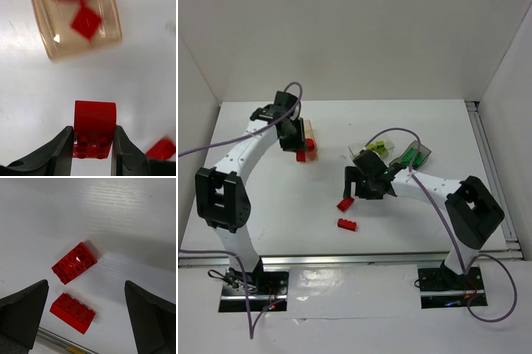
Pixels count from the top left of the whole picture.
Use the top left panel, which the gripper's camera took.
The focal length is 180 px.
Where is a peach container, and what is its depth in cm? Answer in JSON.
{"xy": [106, 42], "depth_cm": 25.0}
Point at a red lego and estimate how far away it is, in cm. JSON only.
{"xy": [94, 130], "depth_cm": 13.4}
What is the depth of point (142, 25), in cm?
24.8
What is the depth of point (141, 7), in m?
0.239
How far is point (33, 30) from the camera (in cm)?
23.2
